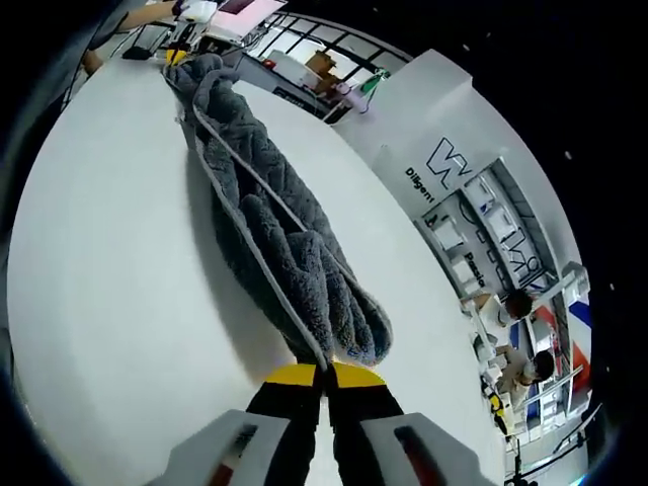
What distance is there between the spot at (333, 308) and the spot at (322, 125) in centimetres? roughly 101.4 centimeters
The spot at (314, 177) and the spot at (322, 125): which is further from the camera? The spot at (322, 125) is further.
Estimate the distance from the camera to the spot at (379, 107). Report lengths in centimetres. 213.0 centimeters or so.
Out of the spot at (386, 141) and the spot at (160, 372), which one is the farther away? The spot at (386, 141), I'd say.
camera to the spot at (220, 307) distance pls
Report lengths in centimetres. About 13.9 centimeters.
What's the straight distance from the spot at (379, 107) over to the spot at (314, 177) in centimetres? Looks like 256.5 centimeters.
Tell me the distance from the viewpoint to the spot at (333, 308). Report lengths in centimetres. Around 15.2 centimeters.
